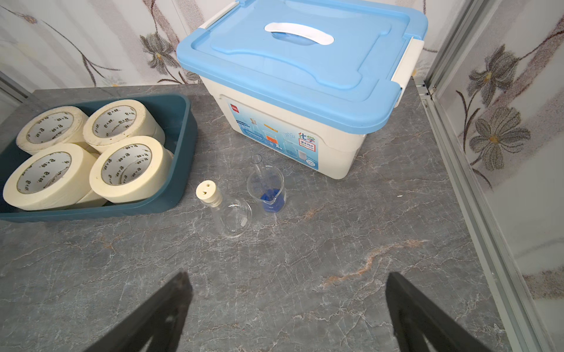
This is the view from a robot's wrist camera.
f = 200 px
Splitting the image down the middle and listing items per half, on which half's list, right or left, does the roll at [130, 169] appear?
[A] right
[B] left
[B] left
To get the roll farther from the gripper, should someone slide it right or left in the camera image?
[A] right
[B] left
[B] left
